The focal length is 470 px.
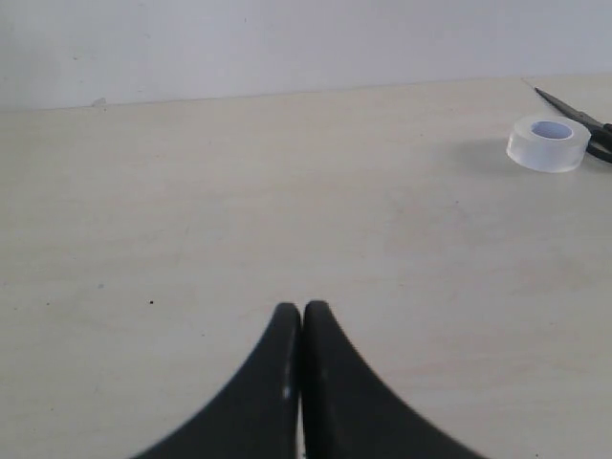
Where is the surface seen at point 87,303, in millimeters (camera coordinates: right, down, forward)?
(-166, 72, 364)

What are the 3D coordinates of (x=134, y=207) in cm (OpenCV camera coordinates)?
(-16.7, -0.1, 46.5)

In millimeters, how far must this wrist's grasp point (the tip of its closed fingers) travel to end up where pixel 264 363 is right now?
35

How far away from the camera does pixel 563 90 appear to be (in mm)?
657

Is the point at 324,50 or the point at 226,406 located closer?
the point at 226,406

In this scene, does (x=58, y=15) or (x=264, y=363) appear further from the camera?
(x=58, y=15)

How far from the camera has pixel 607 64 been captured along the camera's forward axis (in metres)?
0.685

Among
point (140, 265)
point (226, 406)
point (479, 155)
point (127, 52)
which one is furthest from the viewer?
point (127, 52)

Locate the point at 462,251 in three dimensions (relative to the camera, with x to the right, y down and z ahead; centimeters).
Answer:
(13.1, 3.6, 39.5)

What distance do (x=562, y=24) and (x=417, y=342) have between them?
1.774 ft

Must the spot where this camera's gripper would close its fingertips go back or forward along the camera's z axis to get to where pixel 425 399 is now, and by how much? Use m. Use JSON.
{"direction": "forward", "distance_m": 0.168}

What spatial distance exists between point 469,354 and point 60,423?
258 mm

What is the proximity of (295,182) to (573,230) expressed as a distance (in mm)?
259

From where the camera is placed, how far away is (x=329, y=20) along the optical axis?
0.619 metres

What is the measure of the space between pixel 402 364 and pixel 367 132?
1.091 feet

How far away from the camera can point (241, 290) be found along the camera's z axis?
36.9 centimetres

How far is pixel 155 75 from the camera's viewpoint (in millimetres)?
651

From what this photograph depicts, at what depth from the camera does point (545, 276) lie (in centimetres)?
37.0

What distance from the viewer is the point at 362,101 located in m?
0.652

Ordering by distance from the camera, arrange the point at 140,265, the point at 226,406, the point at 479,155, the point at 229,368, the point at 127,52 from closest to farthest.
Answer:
the point at 226,406 → the point at 229,368 → the point at 140,265 → the point at 479,155 → the point at 127,52

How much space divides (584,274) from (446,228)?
11.0 cm

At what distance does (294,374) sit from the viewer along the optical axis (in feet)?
0.282

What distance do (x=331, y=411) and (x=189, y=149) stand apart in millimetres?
517

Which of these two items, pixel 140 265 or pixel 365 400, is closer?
pixel 365 400

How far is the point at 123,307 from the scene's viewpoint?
359 millimetres

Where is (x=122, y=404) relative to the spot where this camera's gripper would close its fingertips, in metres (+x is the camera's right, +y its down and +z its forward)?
(-0.112, 0.089, 0.173)

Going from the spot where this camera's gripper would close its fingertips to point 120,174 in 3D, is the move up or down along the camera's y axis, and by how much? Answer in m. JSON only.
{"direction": "up", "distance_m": 0.070}
